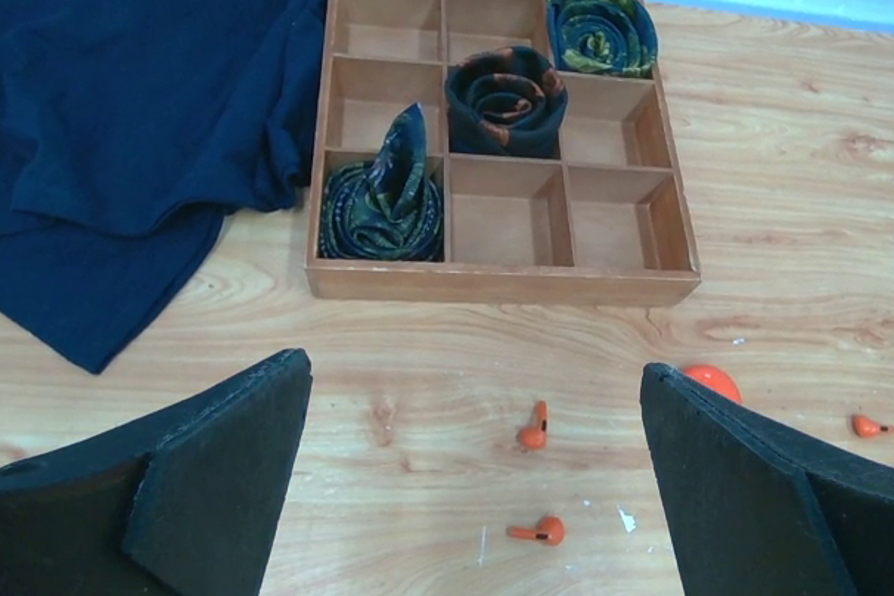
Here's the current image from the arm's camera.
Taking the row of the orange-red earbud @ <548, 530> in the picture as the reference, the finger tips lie above it.
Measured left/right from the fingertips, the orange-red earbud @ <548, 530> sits 4 cm right.
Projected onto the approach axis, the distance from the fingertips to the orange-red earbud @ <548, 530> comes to 3 cm.
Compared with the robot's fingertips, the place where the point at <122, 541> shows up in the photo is lower.
